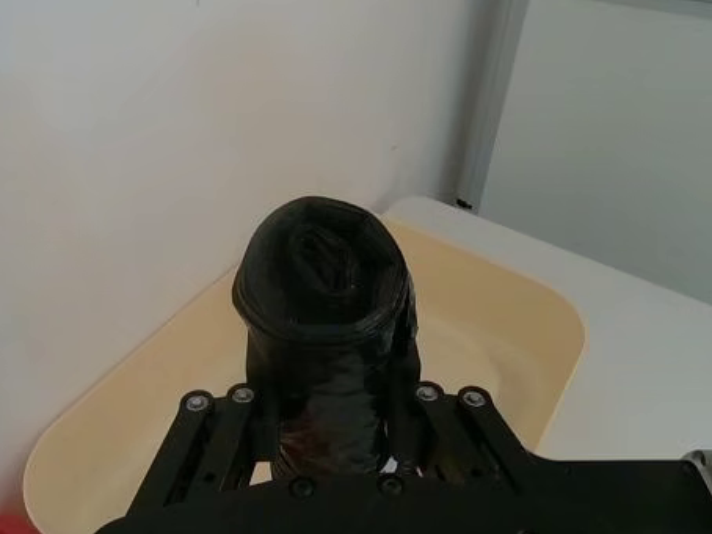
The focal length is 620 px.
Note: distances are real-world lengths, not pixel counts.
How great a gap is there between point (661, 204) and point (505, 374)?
37.3cm

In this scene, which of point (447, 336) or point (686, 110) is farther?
point (686, 110)

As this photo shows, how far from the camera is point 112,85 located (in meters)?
0.303

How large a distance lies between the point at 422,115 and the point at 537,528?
2.019 feet

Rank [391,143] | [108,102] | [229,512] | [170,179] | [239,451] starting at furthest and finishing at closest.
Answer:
1. [391,143]
2. [170,179]
3. [108,102]
4. [239,451]
5. [229,512]

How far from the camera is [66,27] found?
0.267 m

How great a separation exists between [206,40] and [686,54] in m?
0.525

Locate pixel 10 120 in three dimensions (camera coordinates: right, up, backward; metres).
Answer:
(-0.152, 0.065, -0.262)

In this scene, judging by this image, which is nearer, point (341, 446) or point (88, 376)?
point (341, 446)

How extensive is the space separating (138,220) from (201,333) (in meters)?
0.131

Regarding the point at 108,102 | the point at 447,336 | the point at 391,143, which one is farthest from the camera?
the point at 391,143

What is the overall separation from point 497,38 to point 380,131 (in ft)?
0.714

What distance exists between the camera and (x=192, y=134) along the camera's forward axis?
1.218ft

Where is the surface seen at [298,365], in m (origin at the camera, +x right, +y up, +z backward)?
(-0.014, -0.024, -0.152)

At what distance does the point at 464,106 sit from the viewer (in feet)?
2.577

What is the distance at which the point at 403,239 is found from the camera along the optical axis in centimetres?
52.7

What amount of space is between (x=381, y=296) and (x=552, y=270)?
50.1 centimetres

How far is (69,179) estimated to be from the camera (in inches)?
11.96

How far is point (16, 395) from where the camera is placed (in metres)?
0.330

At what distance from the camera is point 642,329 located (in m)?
0.566

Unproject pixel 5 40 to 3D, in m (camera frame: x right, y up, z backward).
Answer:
(-0.144, 0.093, -0.245)

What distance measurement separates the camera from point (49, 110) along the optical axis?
27.8cm
